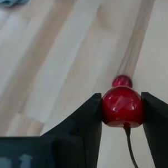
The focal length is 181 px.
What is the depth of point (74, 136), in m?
0.058
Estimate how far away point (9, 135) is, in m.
0.222
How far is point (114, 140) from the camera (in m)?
0.201
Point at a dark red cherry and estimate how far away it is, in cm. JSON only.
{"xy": [122, 106], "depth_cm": 9.0}
